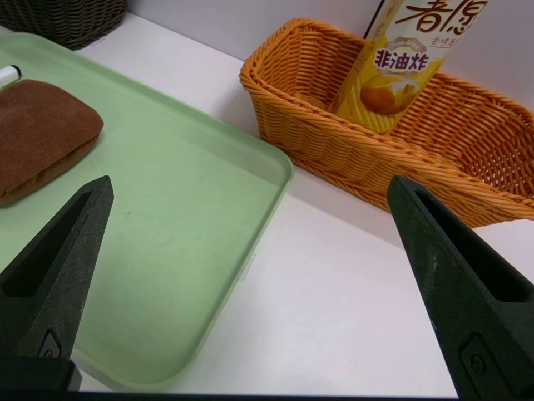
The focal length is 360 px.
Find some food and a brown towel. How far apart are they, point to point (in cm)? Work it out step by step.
Food: at (421, 28), depth ~ 28.1 cm
Brown towel: at (25, 135), depth ~ 27.7 cm
Gap in the image plane ~ 31.9 cm
Depth gap = 28.1 - 27.7 = 0.4 cm
Distance = sqrt(gap in the image plane**2 + depth gap**2) = sqrt(31.9**2 + 0.4**2) = 31.9 cm
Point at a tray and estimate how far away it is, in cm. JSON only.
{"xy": [201, 179], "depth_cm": 35.0}
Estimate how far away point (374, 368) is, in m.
0.263
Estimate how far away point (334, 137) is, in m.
0.317
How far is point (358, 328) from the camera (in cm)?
28.1
